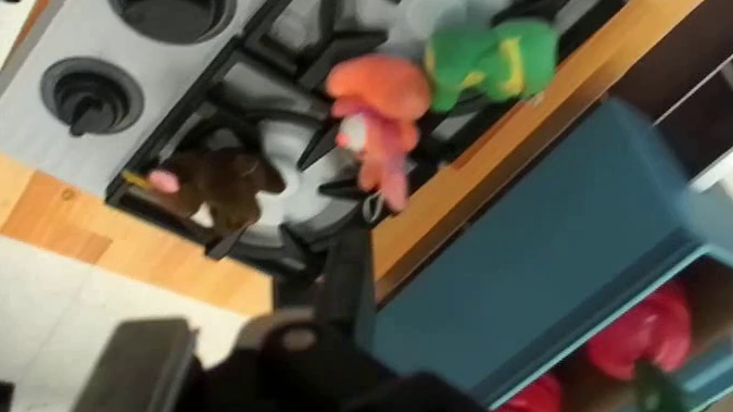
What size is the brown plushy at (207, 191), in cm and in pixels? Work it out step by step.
Actual size ≈ 4.6 cm
Endpoints: (185, 217), (242, 150)
Apparent size = √((242 - 185)² + (217 - 150)²) = 88 px
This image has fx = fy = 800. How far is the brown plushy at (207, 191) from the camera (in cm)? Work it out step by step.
Distance from the camera = focal length × actual size / apparent size = 800 × 4.6 / 88 = 41.8 cm
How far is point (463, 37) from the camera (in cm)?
35.8
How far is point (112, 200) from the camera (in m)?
0.449
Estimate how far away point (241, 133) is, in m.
0.412
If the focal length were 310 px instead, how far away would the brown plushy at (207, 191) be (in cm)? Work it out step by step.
Distance from the camera = focal length × actual size / apparent size = 310 × 4.6 / 88 = 16.2 cm
